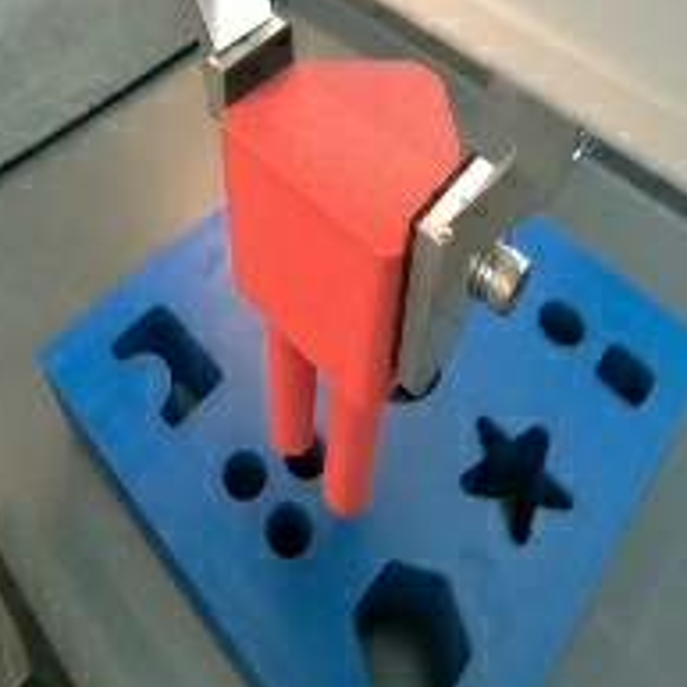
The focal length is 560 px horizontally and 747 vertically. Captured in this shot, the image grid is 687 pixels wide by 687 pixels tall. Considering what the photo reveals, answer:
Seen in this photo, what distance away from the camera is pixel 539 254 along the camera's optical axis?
302 millimetres

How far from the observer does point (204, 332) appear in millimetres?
265

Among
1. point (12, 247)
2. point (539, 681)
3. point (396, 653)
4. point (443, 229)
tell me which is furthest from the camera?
point (12, 247)

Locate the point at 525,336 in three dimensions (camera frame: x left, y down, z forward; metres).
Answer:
(-0.087, -0.002, 0.275)

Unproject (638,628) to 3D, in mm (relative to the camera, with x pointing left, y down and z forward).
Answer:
(-137, 100, 260)

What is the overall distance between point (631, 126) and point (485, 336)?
20.2 cm

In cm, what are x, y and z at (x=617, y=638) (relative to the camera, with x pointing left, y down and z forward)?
(-12.6, 10.2, 25.7)

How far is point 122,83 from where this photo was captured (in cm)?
44.0

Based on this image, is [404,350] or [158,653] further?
[158,653]

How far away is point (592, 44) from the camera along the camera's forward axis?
0.07m

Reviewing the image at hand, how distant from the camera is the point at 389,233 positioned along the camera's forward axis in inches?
4.43

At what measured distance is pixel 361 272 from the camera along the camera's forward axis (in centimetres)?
11.5

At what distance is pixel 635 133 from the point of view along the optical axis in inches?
2.94

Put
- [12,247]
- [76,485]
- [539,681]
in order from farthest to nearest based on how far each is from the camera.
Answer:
[12,247], [76,485], [539,681]

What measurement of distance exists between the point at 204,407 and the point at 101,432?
0.05 m

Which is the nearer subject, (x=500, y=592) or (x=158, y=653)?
(x=500, y=592)

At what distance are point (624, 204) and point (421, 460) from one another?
25.6 cm

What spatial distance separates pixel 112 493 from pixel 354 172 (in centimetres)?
21.6

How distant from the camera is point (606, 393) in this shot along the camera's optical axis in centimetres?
26.1

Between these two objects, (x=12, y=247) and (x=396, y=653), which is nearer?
(x=396, y=653)

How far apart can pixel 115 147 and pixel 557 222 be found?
32.0cm

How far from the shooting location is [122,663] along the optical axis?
0.779 feet

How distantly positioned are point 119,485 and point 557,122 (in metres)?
0.21
